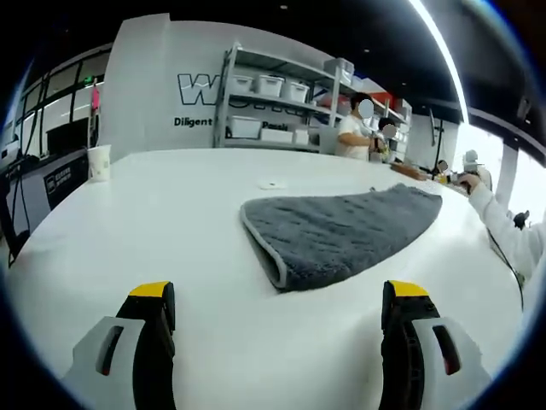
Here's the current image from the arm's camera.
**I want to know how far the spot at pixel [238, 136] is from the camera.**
~2.102 metres

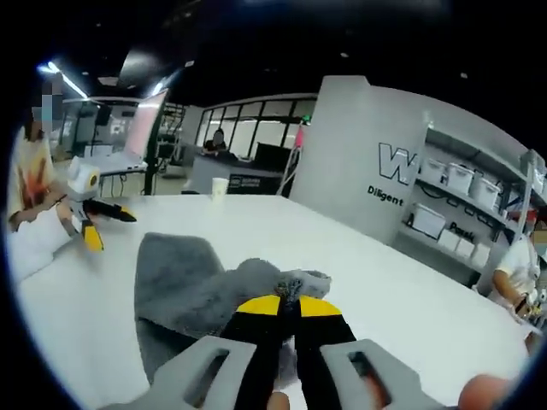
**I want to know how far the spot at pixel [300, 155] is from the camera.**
~2.602 metres

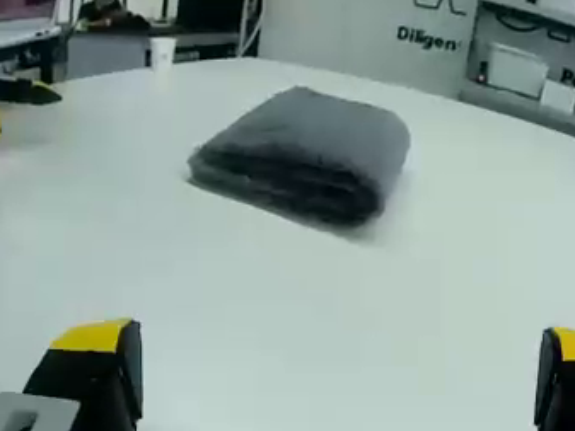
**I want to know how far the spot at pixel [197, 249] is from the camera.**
~0.261 metres

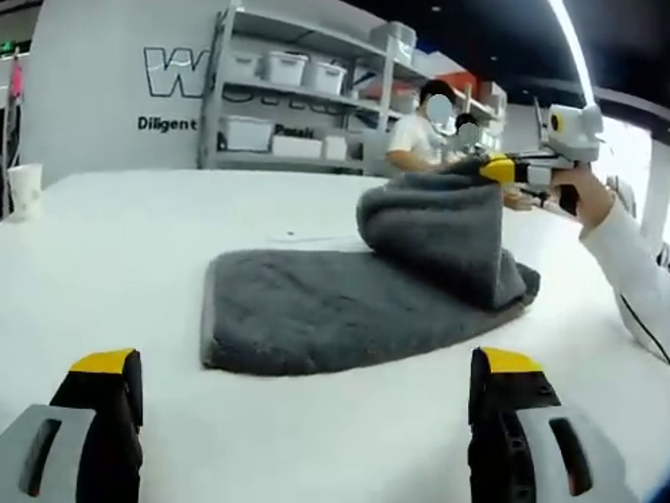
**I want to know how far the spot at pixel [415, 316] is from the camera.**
~0.233 metres

